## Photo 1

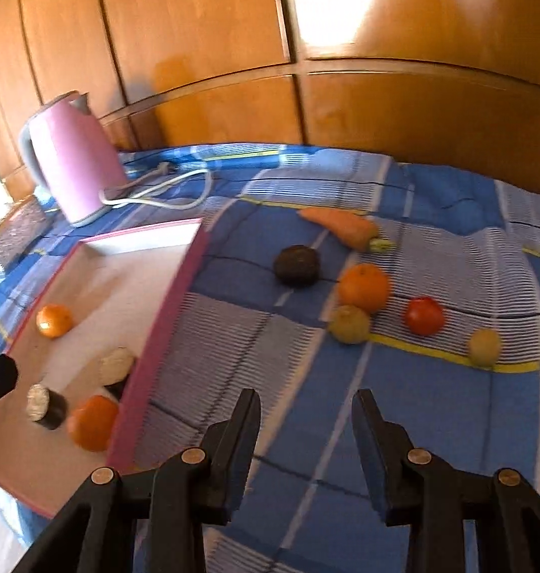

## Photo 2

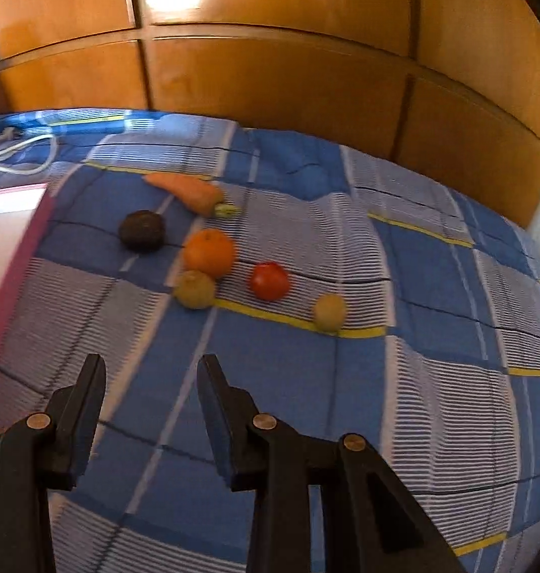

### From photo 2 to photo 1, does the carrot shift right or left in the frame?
Right

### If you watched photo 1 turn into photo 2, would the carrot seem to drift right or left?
Left

